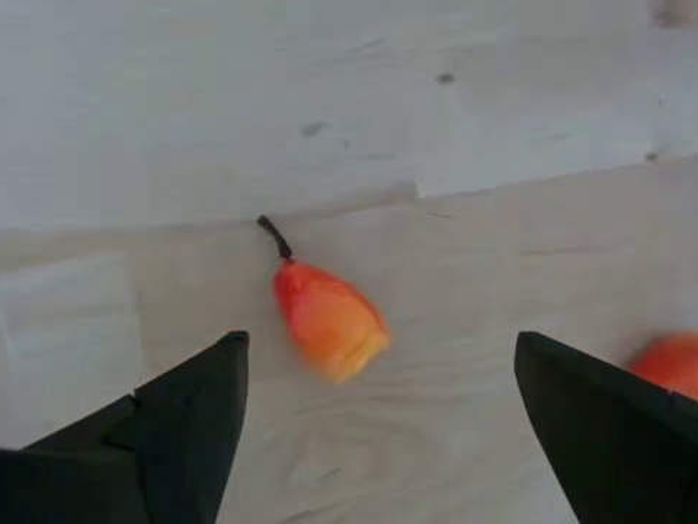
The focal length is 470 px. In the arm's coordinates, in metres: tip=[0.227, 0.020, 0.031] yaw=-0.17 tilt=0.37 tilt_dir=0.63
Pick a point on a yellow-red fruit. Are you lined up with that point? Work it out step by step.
Yellow-red fruit: pixel (690, 363)
Where the gripper would land: (362, 335)
Error right in the picture ≈ 0.117 m
Error up in the picture ≈ -0.018 m
Picture right, in the arm's axes = (cos(yaw), sin(yaw)) = (cos(-0.17), sin(-0.17)) = (0.986, -0.169)
Picture up, in the arm's axes = (-sin(yaw), cos(yaw)) = (0.169, 0.986)
Move = error right × picture right + error up × picture up = 0.117 × (0.986, -0.169) + (-0.018) × (0.169, 0.986) = (0.112, -0.038) m
Goal = tip + move = (0.227, 0.020) + (0.112, -0.038) = (0.339, -0.018) m
Length of the move = √(0.112² + (-0.038)²) = 0.118 m
Lined up (within 0.02 m)? 0.118 ≥ 0.02, so no
